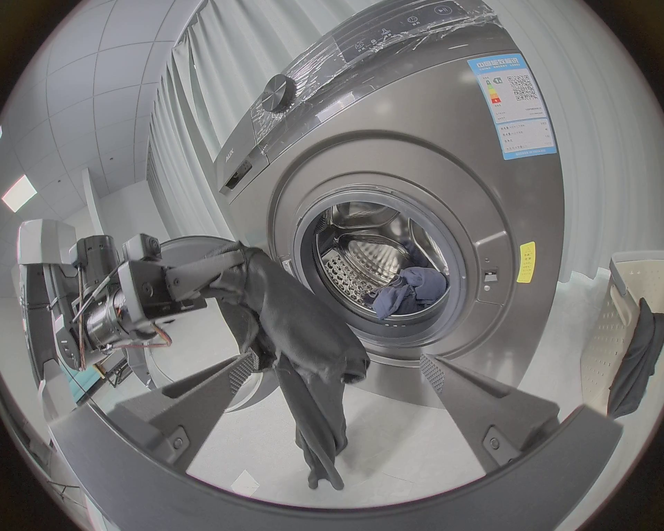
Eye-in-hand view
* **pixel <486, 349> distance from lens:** 22.6 cm
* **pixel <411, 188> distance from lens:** 19.6 cm
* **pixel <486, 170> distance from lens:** 13.5 cm
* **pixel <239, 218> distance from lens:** 40.9 cm
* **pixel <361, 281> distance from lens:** 65.5 cm
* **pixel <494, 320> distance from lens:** 20.4 cm
